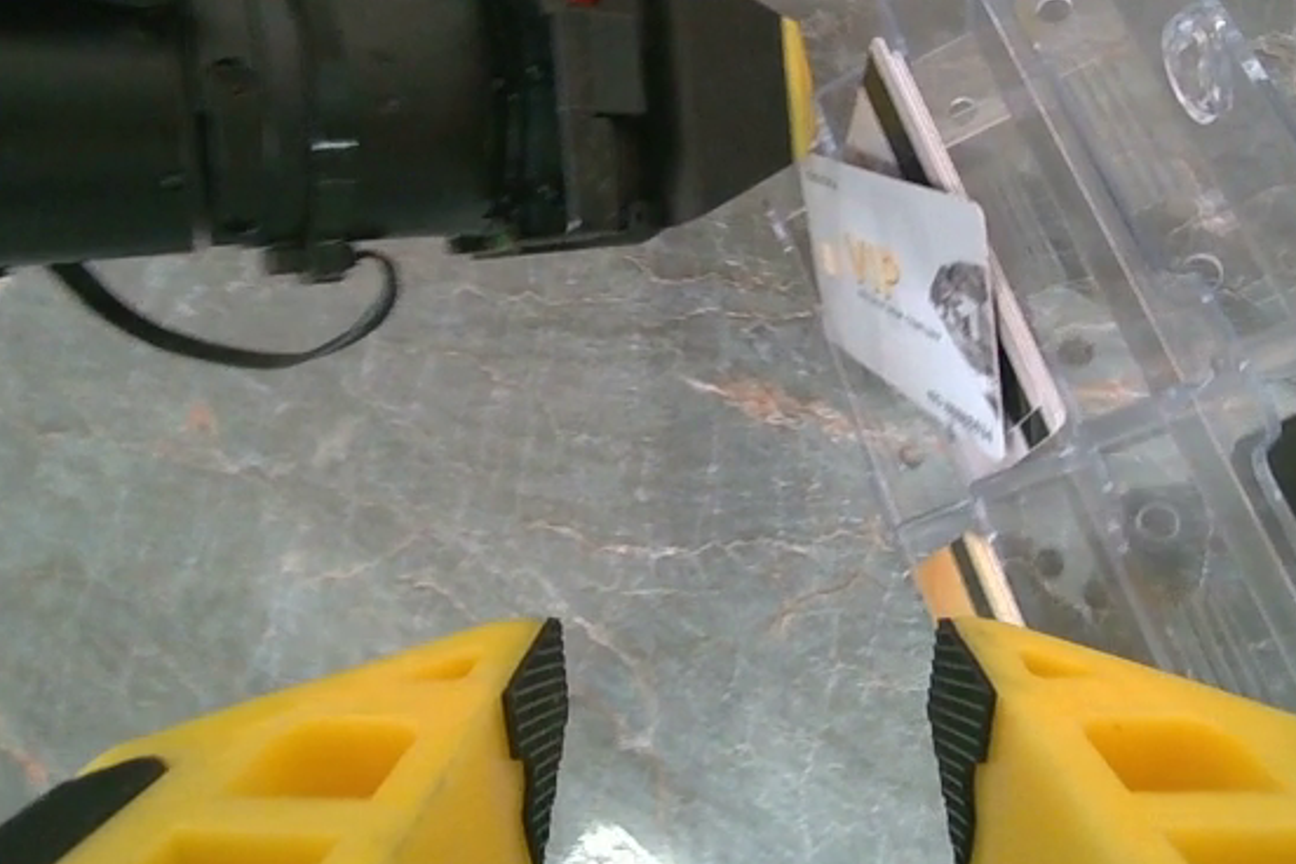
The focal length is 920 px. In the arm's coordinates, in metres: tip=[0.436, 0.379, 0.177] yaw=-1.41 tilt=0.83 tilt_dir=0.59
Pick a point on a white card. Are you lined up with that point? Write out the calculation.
White card: pixel (900, 250)
Where the gripper would land if lowered straight down: (1003, 612)
Offset right in the image ~ -0.003 m
Offset up in the image ~ 0.071 m
Image right, in the arm's axes = (cos(yaw), sin(yaw)) = (cos(-1.41), sin(-1.41)) = (0.160, -0.987)
Image up, in the arm's axes = (-sin(yaw), cos(yaw)) = (0.987, 0.160)
Move = offset right * image right + offset up * image up = -0.003 * (0.160, -0.987) + 0.071 * (0.987, 0.160) = (0.070, 0.014) m
Target = tip + move = (0.436, 0.379) + (0.070, 0.014) = (0.506, 0.393) m
Distance to move = sqrt(0.070**2 + 0.014**2) = 0.071 m
Lined up (within 0.02 m)? 0.071 >= 0.02, so no
